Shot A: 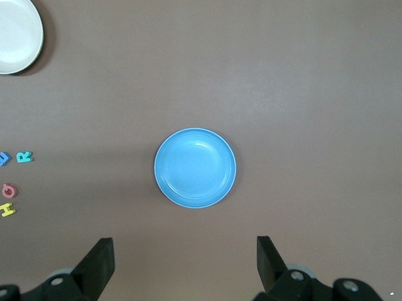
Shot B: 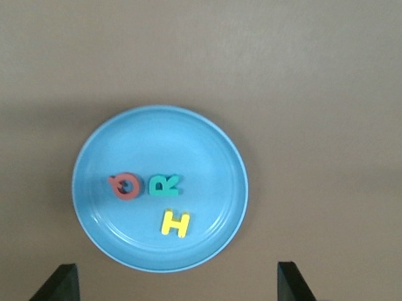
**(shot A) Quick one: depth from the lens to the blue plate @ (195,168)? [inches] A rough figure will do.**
24 inches.

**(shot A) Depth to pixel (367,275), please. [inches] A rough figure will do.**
25 inches.

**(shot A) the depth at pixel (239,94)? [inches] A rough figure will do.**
23 inches.

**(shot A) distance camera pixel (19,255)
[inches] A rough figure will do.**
26 inches.

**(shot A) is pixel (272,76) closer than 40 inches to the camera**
Yes.

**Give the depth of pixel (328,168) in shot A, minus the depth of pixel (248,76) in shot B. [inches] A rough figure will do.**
9 inches.

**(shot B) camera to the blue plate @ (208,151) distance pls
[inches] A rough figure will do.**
15 inches.

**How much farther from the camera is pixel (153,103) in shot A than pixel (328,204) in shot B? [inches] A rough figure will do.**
7 inches.

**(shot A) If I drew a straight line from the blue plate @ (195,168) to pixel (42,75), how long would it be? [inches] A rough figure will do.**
17 inches.

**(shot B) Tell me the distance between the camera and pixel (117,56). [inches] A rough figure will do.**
15 inches.

